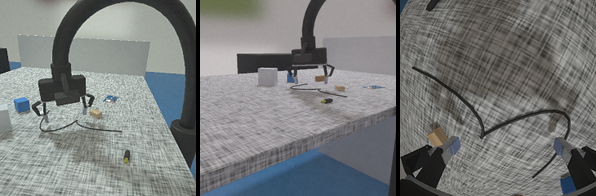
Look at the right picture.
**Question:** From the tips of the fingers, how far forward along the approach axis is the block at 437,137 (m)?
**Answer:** 0.012 m

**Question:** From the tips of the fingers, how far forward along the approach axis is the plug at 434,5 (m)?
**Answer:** 0.007 m

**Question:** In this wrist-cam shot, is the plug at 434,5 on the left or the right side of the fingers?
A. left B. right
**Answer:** A

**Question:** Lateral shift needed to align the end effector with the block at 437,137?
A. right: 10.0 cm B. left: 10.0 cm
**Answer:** B

